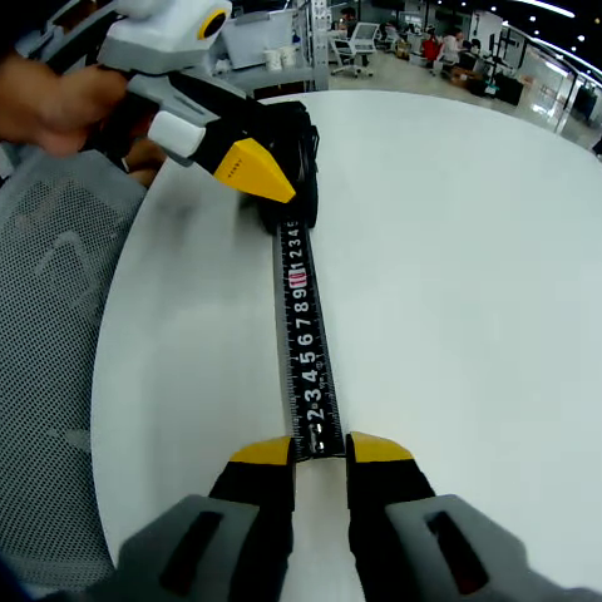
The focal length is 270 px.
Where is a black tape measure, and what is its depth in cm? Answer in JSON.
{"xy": [317, 438], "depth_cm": 11.4}
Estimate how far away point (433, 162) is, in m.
0.246
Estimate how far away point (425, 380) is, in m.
0.144
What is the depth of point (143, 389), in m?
0.143
